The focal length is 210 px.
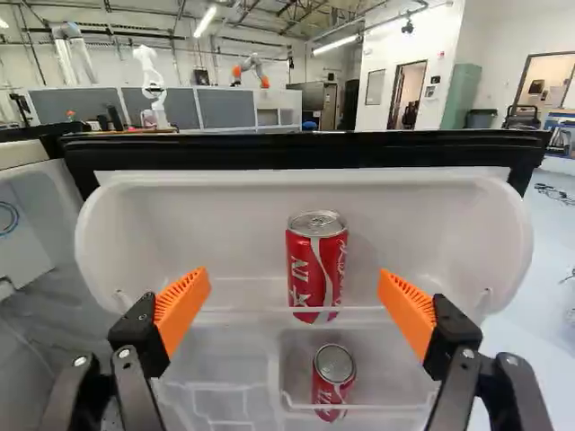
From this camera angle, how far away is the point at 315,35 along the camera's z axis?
7216mm

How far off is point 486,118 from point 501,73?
1016 millimetres

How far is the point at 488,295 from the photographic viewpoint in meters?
0.192

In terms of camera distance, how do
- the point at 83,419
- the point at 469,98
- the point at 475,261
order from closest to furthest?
1. the point at 83,419
2. the point at 475,261
3. the point at 469,98

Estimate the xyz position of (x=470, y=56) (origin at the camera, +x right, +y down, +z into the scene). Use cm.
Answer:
(426.4, -416.5, 512.8)

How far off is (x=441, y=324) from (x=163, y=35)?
27.715 feet

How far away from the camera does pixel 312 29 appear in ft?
23.361

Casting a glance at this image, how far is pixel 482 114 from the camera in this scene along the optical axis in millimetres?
5347

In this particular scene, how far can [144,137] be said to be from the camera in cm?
19.6

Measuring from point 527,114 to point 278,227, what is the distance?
193.83 inches

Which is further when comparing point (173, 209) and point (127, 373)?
point (173, 209)

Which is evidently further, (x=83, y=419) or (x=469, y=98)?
(x=469, y=98)

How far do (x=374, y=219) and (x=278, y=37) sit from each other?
909.5 cm

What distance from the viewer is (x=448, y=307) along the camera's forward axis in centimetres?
12.2

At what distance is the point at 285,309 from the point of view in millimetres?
203

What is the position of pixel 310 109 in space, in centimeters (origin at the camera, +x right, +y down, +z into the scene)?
(50.7, -434.6, 809.5)

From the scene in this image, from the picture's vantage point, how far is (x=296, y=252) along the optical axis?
0.600 feet
